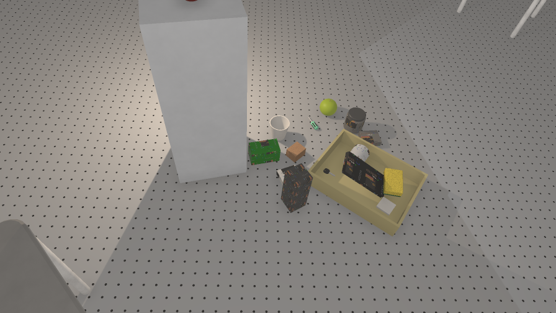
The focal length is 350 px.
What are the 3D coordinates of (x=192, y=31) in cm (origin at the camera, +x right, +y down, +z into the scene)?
(-22.2, -32.5, 92.0)

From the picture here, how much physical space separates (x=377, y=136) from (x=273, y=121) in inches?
18.92

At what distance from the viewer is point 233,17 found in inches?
36.20

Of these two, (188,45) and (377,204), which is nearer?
(188,45)

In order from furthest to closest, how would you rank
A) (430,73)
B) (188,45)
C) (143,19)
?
(430,73), (188,45), (143,19)

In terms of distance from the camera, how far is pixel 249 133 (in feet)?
5.289

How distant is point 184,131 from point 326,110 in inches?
28.75

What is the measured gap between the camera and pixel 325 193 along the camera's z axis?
1.433 meters

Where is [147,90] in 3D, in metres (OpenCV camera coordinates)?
(-0.638, -0.324, 1.736)

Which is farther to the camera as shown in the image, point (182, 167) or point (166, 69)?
point (182, 167)

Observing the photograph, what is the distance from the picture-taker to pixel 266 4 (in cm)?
230.9

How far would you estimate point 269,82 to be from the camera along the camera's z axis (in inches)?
72.33

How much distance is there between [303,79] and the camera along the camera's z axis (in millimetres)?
1873

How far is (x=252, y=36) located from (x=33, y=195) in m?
1.372

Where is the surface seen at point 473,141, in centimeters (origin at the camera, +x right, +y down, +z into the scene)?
(93.3, -6.9, 168.7)

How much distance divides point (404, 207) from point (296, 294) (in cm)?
57.0

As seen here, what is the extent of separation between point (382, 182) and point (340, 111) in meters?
0.459

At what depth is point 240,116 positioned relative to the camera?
3.973 feet

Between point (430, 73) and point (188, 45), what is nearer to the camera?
point (188, 45)

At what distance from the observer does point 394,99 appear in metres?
1.830

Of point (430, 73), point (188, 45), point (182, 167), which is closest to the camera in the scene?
point (188, 45)

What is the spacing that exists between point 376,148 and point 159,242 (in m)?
0.944

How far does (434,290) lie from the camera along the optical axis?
4.038 ft
